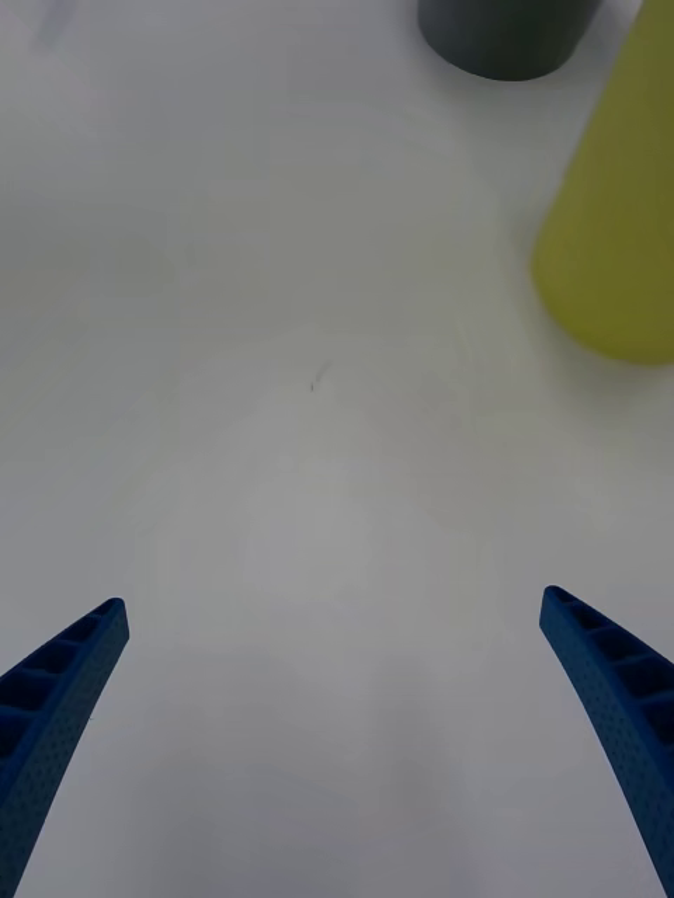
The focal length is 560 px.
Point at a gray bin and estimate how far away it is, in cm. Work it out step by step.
Location: (507, 35)
Endpoints: (426, 40), (580, 40)
Apparent span = 580 - 426 = 154 px
Actual span: about 13.6 cm
Distance = focal length * actual span / apparent span = 560 * 13.6 / 154 = 49.5 cm
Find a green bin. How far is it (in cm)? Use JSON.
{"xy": [619, 211], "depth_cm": 31.7}
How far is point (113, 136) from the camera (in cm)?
44.2
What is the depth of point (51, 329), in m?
0.38
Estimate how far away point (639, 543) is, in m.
0.37
